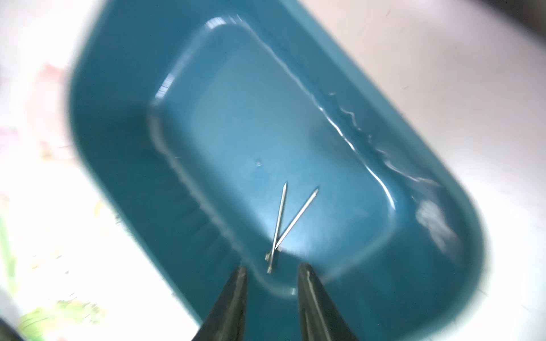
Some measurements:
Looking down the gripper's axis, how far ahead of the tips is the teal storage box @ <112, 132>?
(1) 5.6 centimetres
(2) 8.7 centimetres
2
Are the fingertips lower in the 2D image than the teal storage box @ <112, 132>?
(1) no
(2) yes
2
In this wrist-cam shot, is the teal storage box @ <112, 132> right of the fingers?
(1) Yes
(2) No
2
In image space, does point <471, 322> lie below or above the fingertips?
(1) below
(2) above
1
